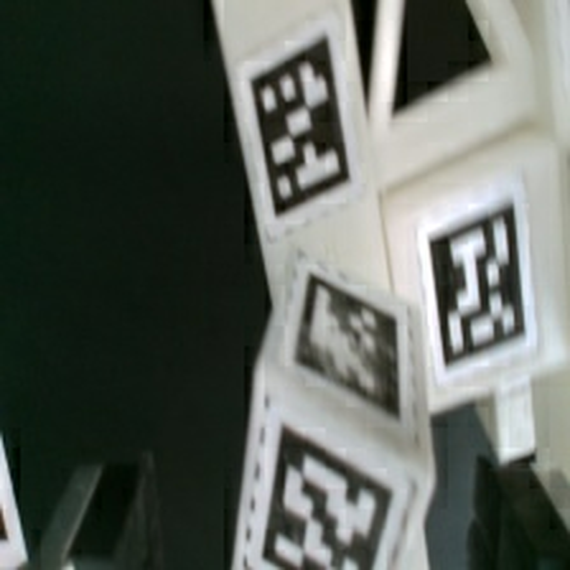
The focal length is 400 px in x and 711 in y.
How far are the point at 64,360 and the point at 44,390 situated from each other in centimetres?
2.0

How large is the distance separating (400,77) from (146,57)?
0.123m

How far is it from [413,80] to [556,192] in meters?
0.102

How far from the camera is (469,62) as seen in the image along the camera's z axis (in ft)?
0.590

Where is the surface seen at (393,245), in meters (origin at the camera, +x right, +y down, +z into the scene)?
(0.025, -0.005, 0.097)

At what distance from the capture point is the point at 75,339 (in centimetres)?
23.1

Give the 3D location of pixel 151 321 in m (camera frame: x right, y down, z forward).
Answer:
(-0.076, 0.013, 0.223)

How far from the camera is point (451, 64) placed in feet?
0.594

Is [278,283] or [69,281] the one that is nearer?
[278,283]

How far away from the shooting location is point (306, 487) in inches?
2.77

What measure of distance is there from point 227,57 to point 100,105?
0.461 feet

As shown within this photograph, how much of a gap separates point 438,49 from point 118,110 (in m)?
0.156

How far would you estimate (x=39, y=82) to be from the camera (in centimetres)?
20.8

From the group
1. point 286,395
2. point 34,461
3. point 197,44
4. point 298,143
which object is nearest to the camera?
point 286,395

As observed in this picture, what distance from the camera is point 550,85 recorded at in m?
0.089

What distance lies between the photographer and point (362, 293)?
8.7 centimetres

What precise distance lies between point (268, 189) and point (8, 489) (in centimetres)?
25.0

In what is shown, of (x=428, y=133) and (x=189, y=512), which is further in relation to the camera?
(x=189, y=512)

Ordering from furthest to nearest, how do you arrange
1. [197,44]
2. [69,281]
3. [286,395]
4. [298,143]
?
[69,281]
[197,44]
[298,143]
[286,395]

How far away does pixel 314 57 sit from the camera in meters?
0.092

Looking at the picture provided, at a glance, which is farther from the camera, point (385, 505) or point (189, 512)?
point (189, 512)

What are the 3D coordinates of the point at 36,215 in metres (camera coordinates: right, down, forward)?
(-0.138, -0.020, 0.221)

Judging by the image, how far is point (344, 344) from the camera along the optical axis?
0.250ft
